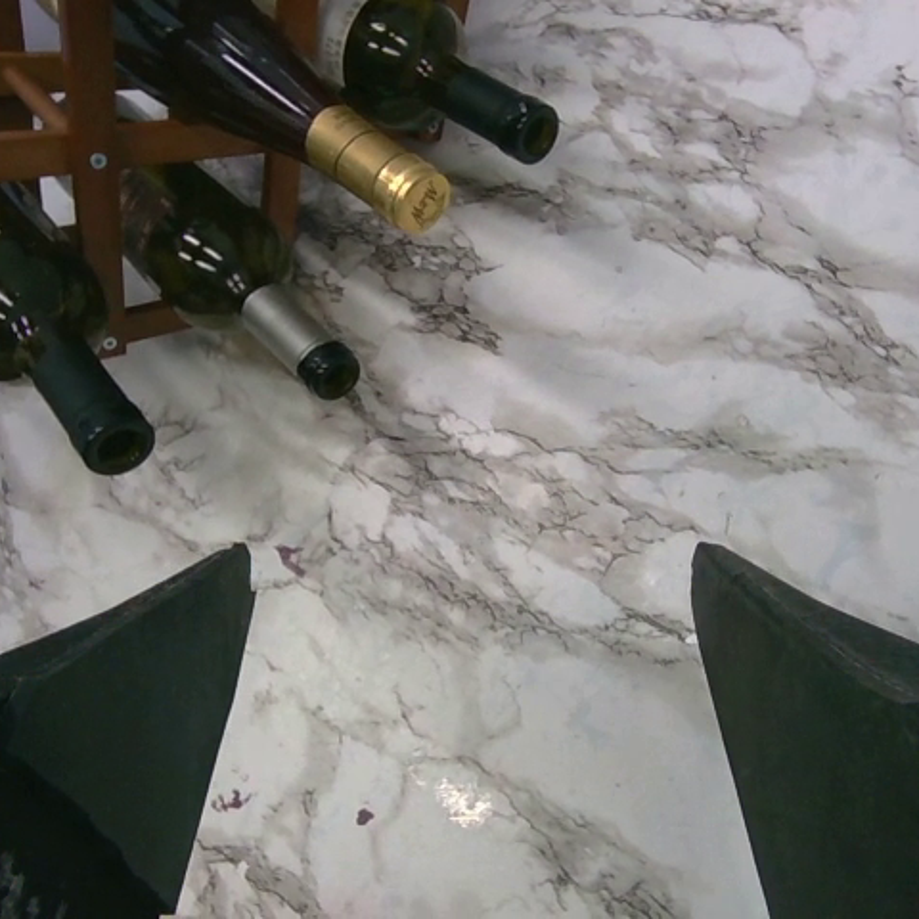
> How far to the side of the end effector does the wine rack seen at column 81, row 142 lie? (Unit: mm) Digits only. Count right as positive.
-190
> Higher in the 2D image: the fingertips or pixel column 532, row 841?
the fingertips
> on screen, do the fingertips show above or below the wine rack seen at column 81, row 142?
below
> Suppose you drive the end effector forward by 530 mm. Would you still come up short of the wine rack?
nope
